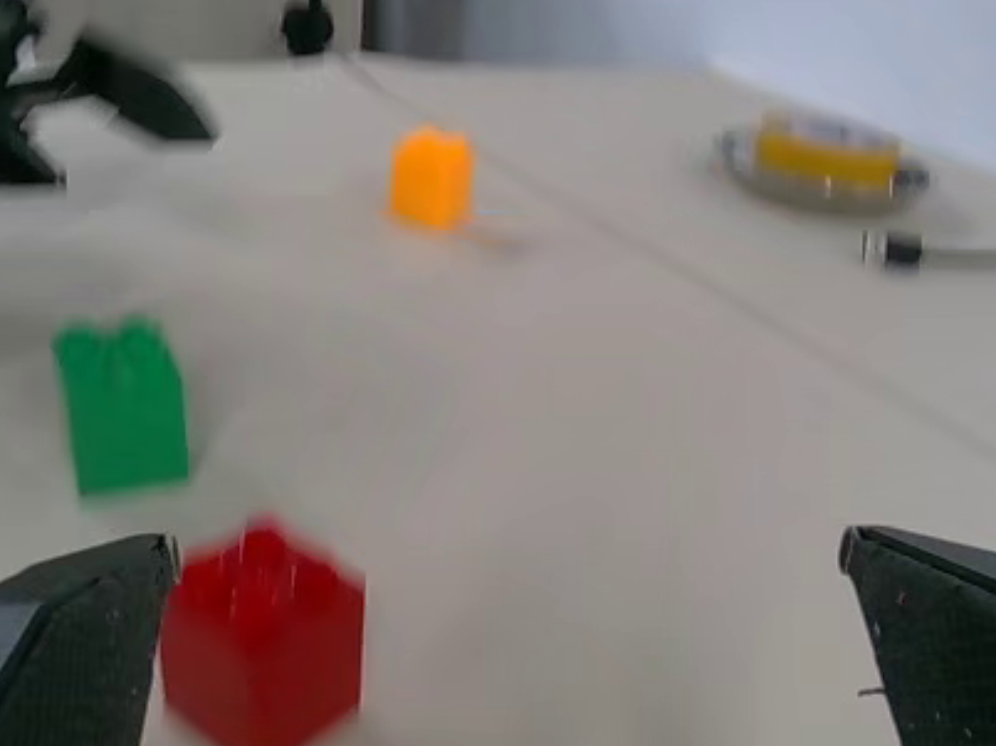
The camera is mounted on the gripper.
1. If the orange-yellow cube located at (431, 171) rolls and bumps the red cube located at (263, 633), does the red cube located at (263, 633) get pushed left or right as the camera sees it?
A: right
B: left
B: left
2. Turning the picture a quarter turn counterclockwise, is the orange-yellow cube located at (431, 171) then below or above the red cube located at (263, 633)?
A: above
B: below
A: above
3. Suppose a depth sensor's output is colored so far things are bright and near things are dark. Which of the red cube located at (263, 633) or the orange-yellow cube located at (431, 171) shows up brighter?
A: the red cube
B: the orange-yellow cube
B: the orange-yellow cube
